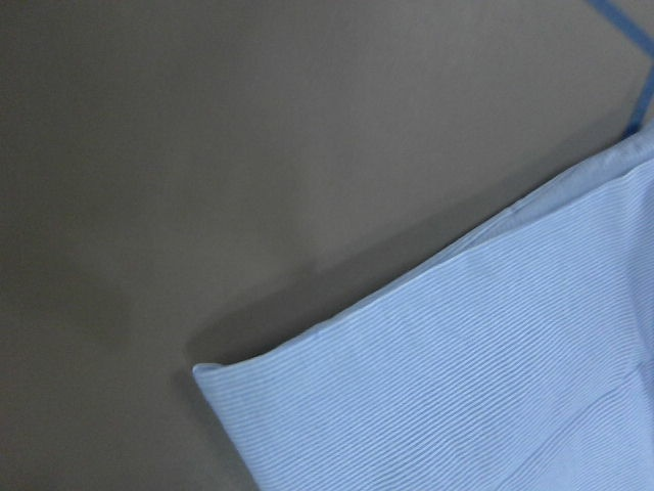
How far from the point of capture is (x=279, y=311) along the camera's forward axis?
0.705ft

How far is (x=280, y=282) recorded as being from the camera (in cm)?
21.3

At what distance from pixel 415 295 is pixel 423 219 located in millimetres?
38

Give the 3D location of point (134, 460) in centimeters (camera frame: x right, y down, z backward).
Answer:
(-8.2, 9.0, -20.2)

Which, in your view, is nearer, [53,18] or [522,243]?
[53,18]

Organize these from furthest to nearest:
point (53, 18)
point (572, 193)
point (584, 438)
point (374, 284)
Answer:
point (584, 438) → point (572, 193) → point (374, 284) → point (53, 18)

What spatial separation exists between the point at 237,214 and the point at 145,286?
4.8cm

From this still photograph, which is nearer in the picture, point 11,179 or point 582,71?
point 11,179

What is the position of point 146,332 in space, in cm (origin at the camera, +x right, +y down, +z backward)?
(-7.5, 3.5, -19.8)

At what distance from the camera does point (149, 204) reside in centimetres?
19.1

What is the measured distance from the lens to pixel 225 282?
0.674 ft

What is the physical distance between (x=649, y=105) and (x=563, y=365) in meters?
0.158

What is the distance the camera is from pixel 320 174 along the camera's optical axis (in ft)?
0.697

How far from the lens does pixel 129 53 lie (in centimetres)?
18.2

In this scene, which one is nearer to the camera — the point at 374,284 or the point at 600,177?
the point at 374,284

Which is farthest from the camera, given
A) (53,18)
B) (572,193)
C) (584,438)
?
(584,438)

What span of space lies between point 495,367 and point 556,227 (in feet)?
0.259

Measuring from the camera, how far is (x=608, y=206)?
25.7 centimetres

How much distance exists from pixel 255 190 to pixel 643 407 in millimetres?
266

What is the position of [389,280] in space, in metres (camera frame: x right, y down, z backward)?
(0.030, 0.016, -0.230)

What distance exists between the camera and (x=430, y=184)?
23.1 centimetres

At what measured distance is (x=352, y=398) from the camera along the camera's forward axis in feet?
0.703

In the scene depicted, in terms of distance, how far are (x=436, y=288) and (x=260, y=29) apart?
0.453 feet
